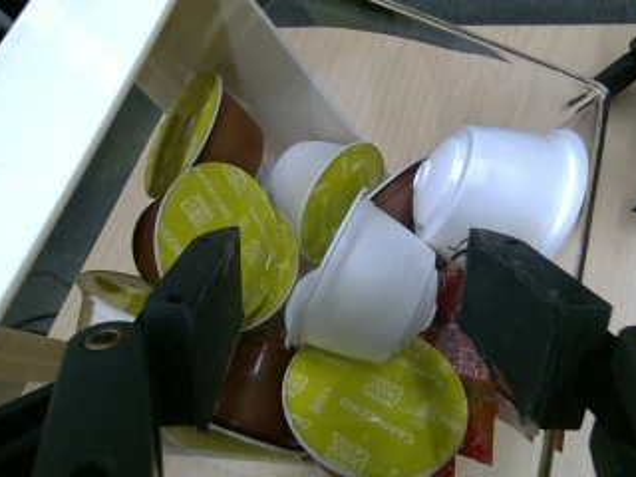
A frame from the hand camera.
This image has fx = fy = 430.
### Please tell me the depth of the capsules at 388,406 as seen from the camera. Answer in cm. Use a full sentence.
The distance between the lens and the capsules at 388,406 is 12.0 cm.

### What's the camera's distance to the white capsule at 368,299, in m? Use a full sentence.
The distance between the lens and the white capsule at 368,299 is 0.116 m.

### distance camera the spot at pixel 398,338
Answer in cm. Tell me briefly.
The depth of the spot at pixel 398,338 is 12.0 cm.

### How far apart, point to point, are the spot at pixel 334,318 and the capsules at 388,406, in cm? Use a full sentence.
A straight line from the spot at pixel 334,318 to the capsules at 388,406 would be 3.0 cm long.

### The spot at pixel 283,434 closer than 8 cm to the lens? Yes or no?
No

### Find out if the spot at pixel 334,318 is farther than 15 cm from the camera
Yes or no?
No

